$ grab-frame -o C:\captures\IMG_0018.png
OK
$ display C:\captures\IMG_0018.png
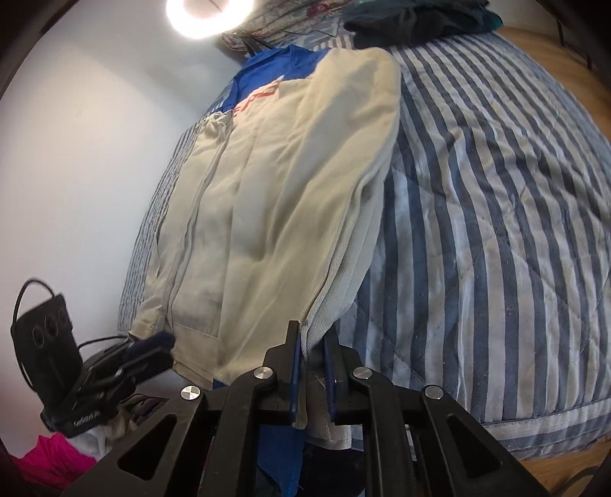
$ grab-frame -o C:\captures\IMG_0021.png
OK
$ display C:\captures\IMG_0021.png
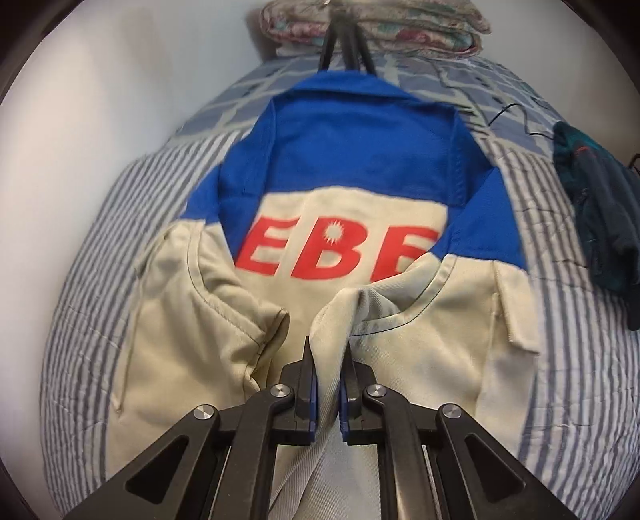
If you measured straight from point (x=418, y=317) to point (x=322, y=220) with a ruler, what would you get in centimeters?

About 10.6 cm.

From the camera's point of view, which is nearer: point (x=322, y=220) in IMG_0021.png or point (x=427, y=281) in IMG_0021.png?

That would be point (x=427, y=281) in IMG_0021.png.

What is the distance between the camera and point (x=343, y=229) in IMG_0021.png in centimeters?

Somewhere near 18.6 cm.

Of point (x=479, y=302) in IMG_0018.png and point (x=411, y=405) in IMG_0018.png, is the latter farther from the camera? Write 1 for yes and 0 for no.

0

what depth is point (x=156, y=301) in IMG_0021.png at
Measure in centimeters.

The depth is 15.2 cm.

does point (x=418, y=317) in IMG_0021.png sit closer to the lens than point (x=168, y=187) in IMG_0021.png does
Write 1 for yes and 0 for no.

1

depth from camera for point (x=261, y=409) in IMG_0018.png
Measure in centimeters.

Depth: 6.5 cm.

